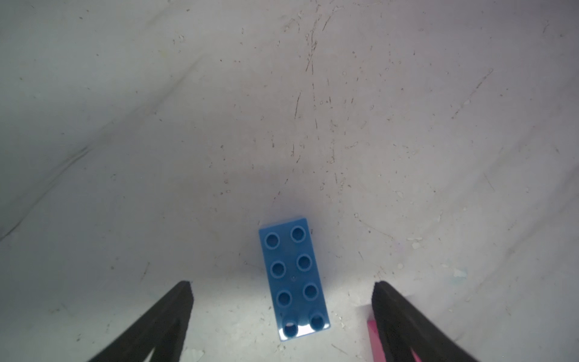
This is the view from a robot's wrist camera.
From this photo, how wide is the blue brick? Answer in mm. About 31 mm
distance camera the table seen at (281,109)
Answer in mm. About 154 mm
If you measured straight from the blue brick seen at (294,279) to the table with a ruler, what would you get? Answer in mm. About 110 mm
Give me the depth of the blue brick. Answer in mm. About 123 mm
